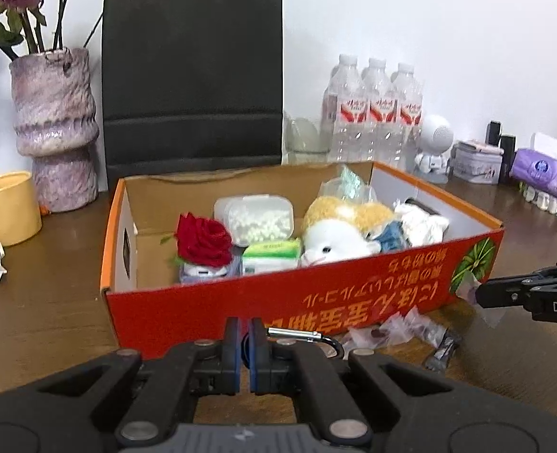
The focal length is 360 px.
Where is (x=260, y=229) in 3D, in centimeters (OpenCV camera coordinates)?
(-1.8, 0.3, 34.3)

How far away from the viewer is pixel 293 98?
0.609 metres

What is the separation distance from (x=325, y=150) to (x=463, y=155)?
34.6cm

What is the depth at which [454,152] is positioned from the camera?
74.1cm

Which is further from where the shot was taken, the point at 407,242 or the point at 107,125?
the point at 107,125

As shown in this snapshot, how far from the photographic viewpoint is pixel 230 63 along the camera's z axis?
1.477 feet

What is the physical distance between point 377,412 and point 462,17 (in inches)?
33.14

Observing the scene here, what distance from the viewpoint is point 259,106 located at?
0.480 meters

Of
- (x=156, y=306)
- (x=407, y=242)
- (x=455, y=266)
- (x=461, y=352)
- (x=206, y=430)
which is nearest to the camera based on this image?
(x=206, y=430)

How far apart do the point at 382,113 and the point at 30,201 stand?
1.894 feet

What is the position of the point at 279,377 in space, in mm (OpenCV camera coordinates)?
(1, 43, 95)

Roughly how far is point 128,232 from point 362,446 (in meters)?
0.317

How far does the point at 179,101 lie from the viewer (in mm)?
455

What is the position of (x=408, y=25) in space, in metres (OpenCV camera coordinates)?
(0.268, -0.402, 0.599)

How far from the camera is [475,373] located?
0.215 m

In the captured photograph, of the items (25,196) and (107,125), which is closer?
(25,196)

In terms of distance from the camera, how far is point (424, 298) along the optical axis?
0.886 ft

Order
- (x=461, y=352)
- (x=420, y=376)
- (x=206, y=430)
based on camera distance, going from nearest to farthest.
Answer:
(x=206, y=430), (x=420, y=376), (x=461, y=352)

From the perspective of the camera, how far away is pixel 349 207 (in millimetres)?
341

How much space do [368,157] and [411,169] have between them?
0.393ft

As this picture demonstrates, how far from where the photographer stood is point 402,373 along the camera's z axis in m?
0.082

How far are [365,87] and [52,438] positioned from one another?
2.137ft

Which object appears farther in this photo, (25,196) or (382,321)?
(25,196)
